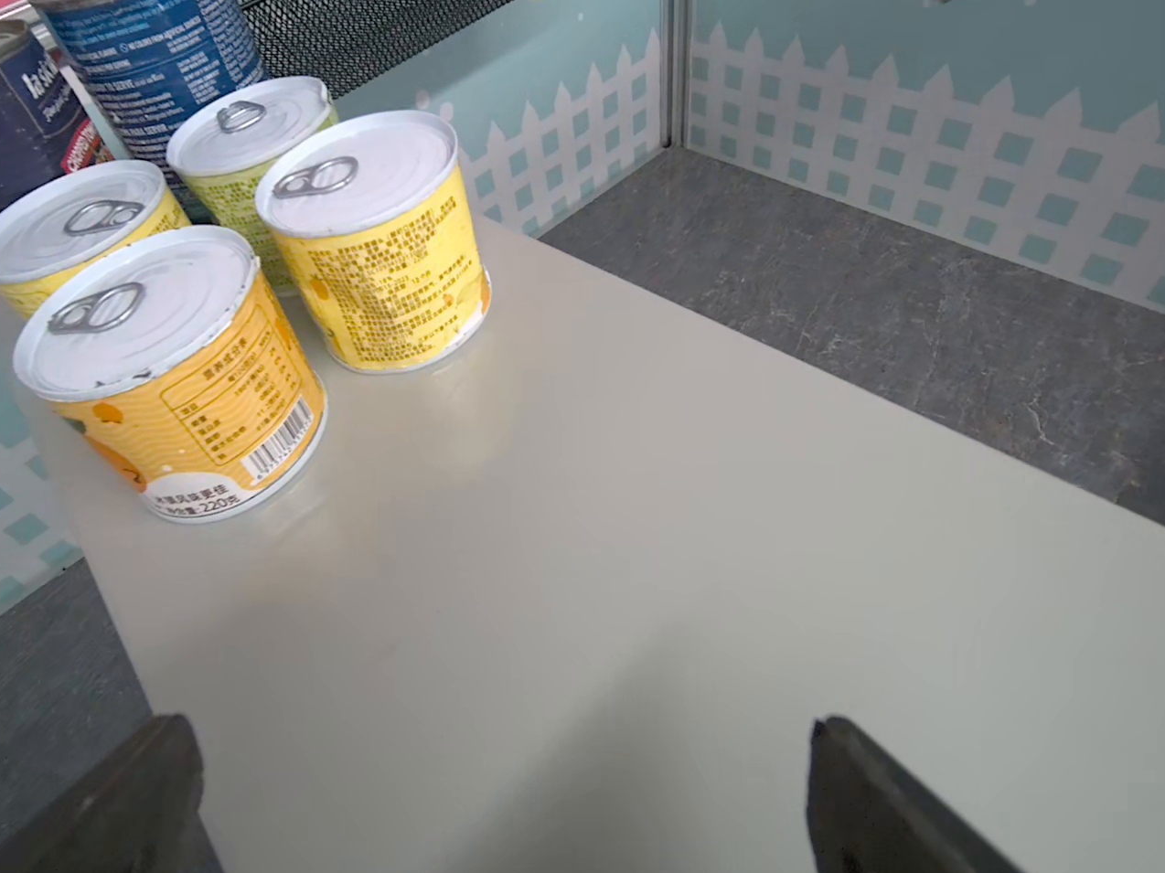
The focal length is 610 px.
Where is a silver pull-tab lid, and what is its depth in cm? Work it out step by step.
Location: (322, 178)
Opposite edges: (273, 194), (357, 166)
Apparent size = √((357 − 273)² + (194 − 166)²) = 89 px
True size ≈ 3.2 cm
Depth = focal length × true size ÷ apparent size = 610 × 3.2 ÷ 89 = 21.9 cm
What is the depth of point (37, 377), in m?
0.176
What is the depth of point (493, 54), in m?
0.756
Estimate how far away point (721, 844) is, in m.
0.128
